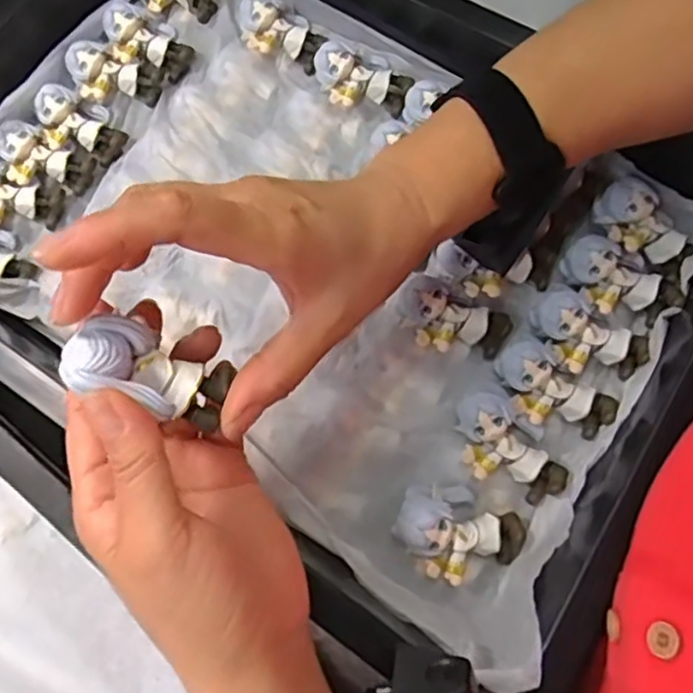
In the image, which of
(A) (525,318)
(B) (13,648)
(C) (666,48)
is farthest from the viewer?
(A) (525,318)

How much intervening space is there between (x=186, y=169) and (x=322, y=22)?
5.36 inches

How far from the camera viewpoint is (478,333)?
0.38m

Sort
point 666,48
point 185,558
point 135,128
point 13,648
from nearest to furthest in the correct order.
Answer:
point 185,558, point 666,48, point 13,648, point 135,128

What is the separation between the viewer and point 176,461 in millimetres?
276

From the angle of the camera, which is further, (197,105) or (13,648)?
(197,105)

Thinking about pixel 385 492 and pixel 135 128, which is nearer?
pixel 385 492

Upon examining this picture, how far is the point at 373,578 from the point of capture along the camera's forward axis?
352mm

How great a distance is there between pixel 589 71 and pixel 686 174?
0.352 ft

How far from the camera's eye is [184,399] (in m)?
0.26

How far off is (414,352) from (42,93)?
283 millimetres

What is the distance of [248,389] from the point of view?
0.26 m

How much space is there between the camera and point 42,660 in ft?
1.11

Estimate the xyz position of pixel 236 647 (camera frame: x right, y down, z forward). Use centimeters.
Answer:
(-3.6, 9.4, 23.2)

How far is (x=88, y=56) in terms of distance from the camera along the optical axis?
41.1 centimetres

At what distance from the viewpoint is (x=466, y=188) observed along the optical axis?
0.29 m

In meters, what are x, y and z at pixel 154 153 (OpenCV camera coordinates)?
(-0.125, -0.127, 0.425)

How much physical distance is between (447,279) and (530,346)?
0.205 ft

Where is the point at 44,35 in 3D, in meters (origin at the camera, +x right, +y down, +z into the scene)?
(-0.207, -0.213, 0.434)

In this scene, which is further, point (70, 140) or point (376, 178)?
point (70, 140)

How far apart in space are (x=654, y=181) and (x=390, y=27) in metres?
0.18

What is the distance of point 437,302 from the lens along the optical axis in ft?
1.23

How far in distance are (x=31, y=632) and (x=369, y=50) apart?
1.249 ft
